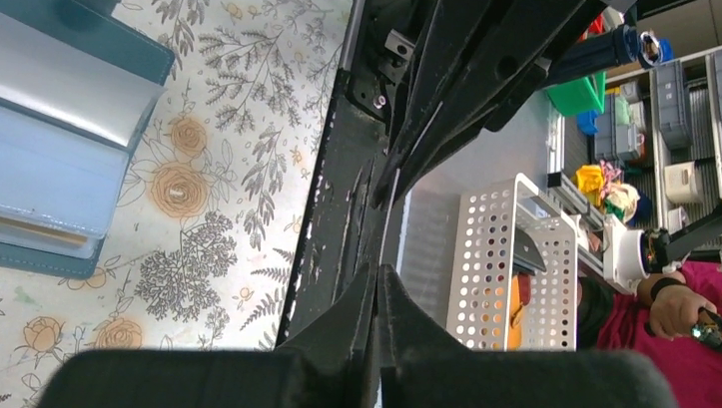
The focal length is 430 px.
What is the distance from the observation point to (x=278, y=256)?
1.186ft

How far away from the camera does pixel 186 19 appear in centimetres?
33.5

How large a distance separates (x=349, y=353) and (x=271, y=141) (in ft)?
1.05

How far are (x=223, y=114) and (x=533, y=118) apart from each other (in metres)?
0.60

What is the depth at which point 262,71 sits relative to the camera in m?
0.38

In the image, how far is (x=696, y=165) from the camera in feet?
9.49

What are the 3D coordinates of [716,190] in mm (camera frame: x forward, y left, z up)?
(2749, -2401, 95)

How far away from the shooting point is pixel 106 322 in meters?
0.27

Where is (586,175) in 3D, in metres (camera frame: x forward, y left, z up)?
(2.780, -1.505, 0.193)

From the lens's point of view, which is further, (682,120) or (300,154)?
(682,120)

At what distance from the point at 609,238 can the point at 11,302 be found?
3.228 feet

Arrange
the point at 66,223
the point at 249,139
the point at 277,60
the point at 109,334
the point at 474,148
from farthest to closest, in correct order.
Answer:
1. the point at 474,148
2. the point at 277,60
3. the point at 249,139
4. the point at 109,334
5. the point at 66,223

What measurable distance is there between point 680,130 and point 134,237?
11.861 ft

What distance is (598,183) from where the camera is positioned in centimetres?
271.2

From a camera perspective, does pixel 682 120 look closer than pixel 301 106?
No

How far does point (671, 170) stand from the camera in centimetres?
292.1

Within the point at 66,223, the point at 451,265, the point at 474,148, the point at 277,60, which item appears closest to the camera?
the point at 66,223

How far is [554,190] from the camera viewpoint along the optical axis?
2.537ft

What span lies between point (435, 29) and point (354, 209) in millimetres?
271

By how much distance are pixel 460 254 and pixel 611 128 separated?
315.2cm

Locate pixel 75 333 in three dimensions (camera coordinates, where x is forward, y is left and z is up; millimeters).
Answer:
(258, 168, -77)

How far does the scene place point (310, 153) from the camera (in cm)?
40.0

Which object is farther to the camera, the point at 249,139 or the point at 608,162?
the point at 608,162
